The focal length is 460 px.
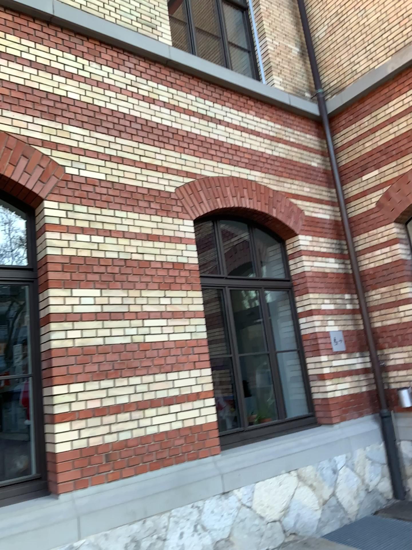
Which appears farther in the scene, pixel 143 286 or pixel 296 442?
pixel 296 442

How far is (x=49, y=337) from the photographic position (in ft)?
12.0

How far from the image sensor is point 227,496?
411 centimetres

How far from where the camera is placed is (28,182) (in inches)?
151

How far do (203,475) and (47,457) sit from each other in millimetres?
1363

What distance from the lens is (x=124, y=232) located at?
427cm

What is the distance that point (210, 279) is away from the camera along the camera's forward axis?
4797mm

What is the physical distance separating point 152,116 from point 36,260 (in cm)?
205

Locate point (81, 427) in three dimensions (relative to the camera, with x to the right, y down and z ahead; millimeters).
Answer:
(-977, 1252, 3605)

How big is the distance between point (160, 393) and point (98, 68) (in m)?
3.22

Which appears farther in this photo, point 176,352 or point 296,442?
point 296,442

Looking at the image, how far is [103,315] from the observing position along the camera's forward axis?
3.93 m

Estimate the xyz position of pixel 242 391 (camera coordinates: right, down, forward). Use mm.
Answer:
(405, 1315, 4922)

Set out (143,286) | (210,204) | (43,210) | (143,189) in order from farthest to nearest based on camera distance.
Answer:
(210,204) > (143,189) > (143,286) > (43,210)

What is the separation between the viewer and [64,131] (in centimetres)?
415

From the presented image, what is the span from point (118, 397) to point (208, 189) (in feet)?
7.83

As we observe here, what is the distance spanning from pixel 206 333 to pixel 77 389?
144cm

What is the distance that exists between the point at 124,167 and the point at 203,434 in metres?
2.64

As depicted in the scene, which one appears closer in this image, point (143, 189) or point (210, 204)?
point (143, 189)

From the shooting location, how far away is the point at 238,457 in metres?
4.30

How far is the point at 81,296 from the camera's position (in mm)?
3865

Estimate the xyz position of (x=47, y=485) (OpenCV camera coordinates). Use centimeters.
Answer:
(-121, 165, 348)

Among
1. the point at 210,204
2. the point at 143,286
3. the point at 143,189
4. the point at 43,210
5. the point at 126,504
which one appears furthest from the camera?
the point at 210,204
